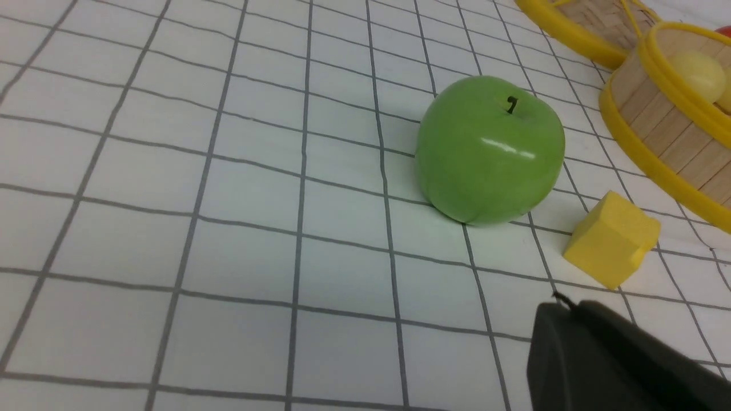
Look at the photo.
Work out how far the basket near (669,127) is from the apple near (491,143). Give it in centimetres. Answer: ~21.9 cm
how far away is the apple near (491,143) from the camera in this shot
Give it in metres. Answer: ~0.248 m
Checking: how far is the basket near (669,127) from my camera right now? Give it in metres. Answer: ~0.388 m
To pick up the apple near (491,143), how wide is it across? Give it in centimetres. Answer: ~7.5 cm
